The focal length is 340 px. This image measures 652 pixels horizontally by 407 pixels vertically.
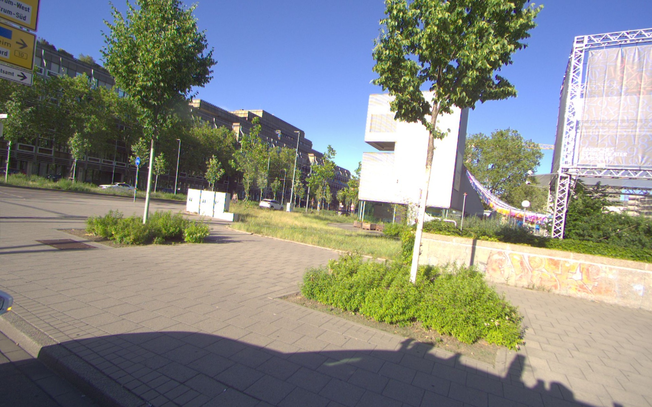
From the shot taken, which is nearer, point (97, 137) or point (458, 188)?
point (458, 188)

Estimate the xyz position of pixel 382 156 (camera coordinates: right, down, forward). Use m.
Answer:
(5.69, -5.61, 34.82)

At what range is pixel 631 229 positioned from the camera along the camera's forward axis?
1285 cm

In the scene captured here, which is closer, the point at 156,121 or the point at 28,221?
the point at 156,121

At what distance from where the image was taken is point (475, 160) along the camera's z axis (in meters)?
74.8

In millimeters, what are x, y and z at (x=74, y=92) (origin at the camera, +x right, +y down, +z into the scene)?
(-36949, -16945, 48886)

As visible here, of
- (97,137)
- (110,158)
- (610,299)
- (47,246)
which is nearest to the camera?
(47,246)

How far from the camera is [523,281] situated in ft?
25.5

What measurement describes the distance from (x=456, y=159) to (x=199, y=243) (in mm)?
28526

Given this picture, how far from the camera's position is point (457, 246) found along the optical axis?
27.9 feet

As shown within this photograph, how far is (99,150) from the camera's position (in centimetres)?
5086

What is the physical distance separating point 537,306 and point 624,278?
8.11ft

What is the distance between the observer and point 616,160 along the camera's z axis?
1217 centimetres

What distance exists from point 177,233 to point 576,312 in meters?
8.83

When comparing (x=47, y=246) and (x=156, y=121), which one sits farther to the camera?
(x=156, y=121)

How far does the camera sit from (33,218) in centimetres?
1022

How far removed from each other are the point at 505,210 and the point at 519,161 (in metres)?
46.7

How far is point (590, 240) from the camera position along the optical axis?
13.6m

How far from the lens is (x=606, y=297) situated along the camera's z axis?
277 inches

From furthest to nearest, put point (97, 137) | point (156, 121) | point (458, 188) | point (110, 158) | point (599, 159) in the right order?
point (110, 158) → point (97, 137) → point (458, 188) → point (599, 159) → point (156, 121)

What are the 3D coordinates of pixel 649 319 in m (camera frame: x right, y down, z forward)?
(5.82, 1.86, 6.05)

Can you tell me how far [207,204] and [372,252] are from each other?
492 inches

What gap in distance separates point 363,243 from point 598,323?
27.7ft
